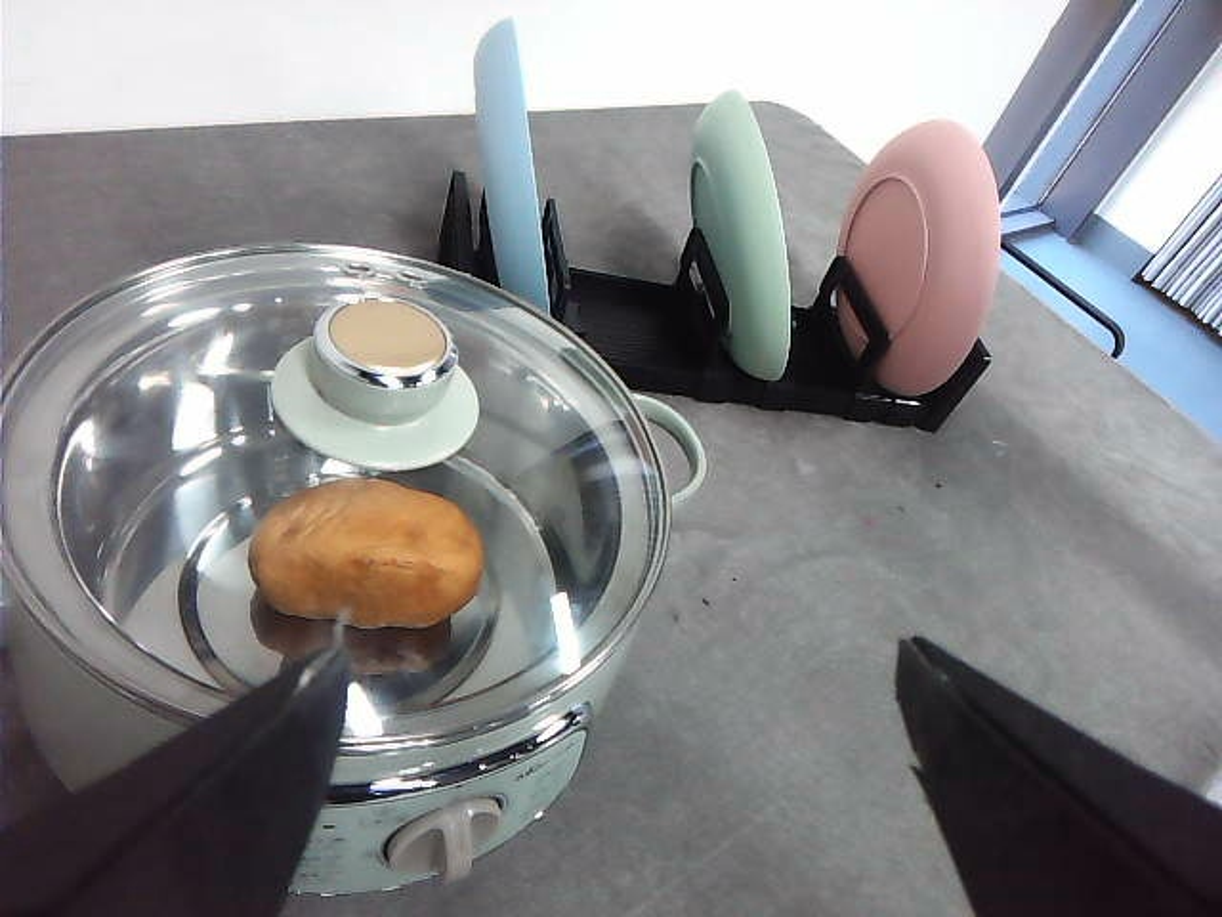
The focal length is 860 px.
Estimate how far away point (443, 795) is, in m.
0.28
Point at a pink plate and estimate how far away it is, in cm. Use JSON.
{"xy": [921, 258], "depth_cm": 59.4}
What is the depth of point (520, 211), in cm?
47.8
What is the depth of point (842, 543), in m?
0.59
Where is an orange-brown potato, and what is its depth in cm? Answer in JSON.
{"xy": [365, 554], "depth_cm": 35.1}
